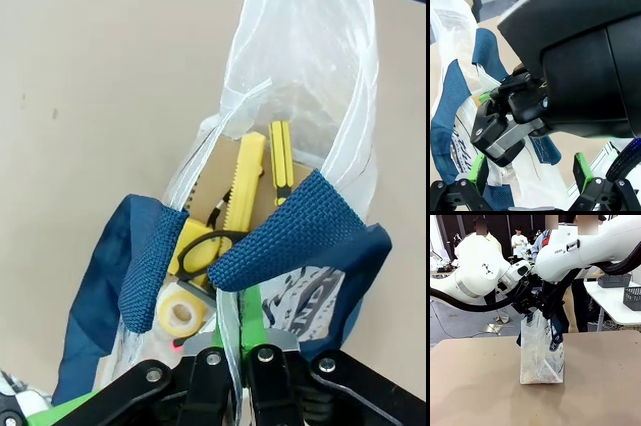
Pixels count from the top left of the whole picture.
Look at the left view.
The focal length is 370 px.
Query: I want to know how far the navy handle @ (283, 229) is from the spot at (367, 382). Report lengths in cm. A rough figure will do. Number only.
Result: 5
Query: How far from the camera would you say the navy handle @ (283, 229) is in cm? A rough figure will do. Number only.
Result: 12
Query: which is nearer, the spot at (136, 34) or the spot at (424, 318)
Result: spot at (424, 318)
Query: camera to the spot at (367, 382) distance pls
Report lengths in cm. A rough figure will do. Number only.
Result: 9
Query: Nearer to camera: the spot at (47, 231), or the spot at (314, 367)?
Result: spot at (314, 367)
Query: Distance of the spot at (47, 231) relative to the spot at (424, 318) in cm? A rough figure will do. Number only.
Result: 48
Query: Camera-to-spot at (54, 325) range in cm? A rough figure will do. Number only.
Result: 48
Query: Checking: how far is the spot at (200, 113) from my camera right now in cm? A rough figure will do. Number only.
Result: 41
